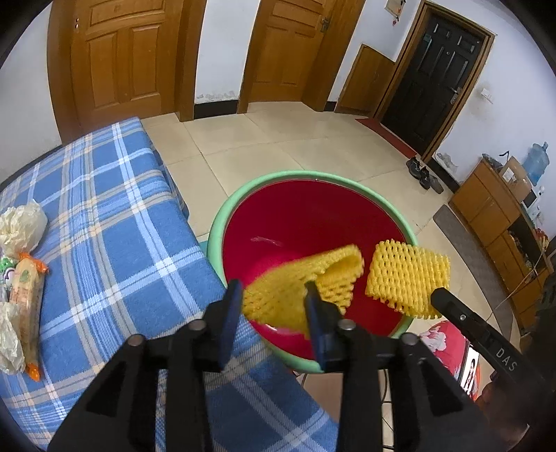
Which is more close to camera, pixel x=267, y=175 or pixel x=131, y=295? Of pixel x=131, y=295 and pixel x=267, y=175, the one nearer the lens is pixel x=131, y=295.
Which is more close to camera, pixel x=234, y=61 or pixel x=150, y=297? Of pixel x=150, y=297 and pixel x=234, y=61, the one nearer the lens is pixel x=150, y=297.
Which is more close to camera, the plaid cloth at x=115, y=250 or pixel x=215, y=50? Of pixel x=215, y=50 and the plaid cloth at x=115, y=250, the one nearer the lens is the plaid cloth at x=115, y=250.
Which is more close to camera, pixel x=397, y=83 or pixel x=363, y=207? Of pixel x=363, y=207 and pixel x=397, y=83, the one nearer the lens is pixel x=363, y=207.
